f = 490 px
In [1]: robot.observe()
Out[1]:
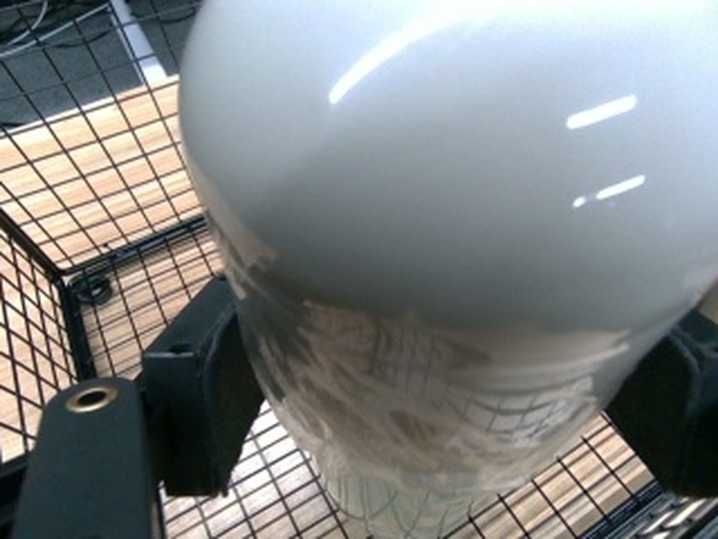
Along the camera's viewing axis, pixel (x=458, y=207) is thirty millimetres out.
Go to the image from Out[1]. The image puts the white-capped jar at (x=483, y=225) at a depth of thirty millimetres.
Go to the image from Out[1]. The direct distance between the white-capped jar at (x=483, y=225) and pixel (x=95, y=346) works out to two hundred twenty-three millimetres.
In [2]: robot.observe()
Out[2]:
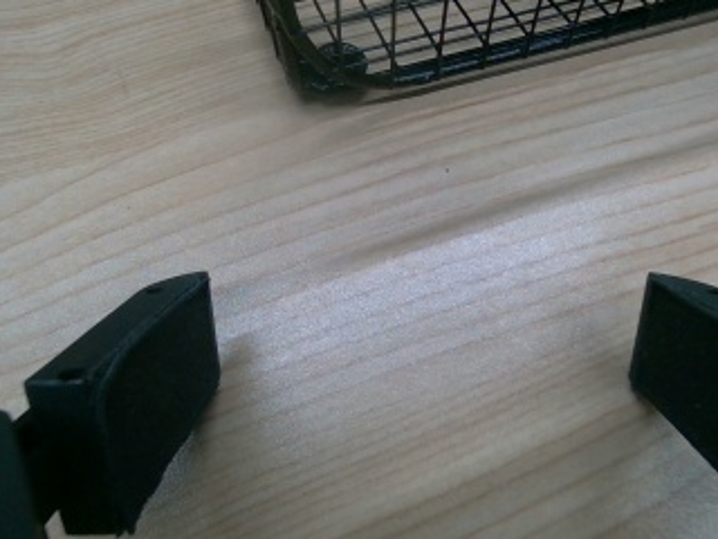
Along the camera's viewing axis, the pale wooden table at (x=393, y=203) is one hundred twenty millimetres out.
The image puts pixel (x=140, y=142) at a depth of one hundred thirty-two millimetres.
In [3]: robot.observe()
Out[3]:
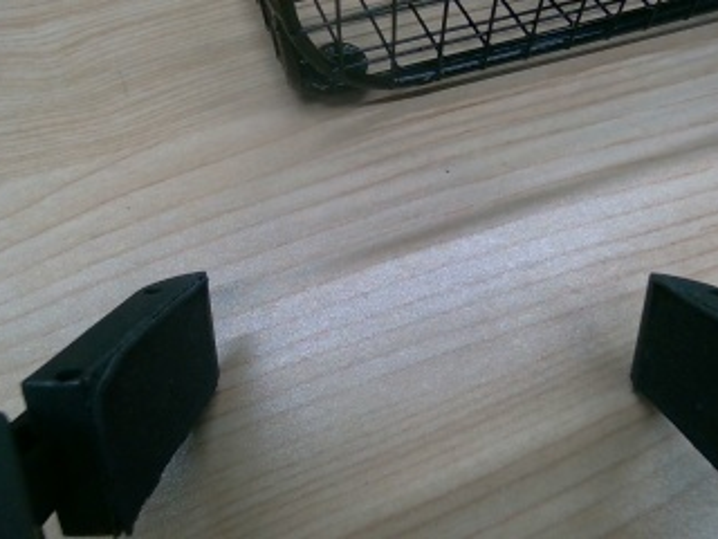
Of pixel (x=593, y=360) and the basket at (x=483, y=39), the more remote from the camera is the basket at (x=483, y=39).
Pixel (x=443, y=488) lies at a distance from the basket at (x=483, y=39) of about one hundred twenty-two millimetres.
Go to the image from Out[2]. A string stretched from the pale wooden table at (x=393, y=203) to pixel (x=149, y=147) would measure sixty-seven millimetres.
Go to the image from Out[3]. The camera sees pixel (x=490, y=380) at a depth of ninety-nine millimetres.
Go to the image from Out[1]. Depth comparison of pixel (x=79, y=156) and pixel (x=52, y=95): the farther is pixel (x=52, y=95).
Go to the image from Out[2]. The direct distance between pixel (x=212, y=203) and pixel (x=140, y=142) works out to thirty millimetres.
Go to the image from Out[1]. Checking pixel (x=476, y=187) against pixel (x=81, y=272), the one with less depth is pixel (x=476, y=187).
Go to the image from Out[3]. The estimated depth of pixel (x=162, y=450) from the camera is seventy millimetres.
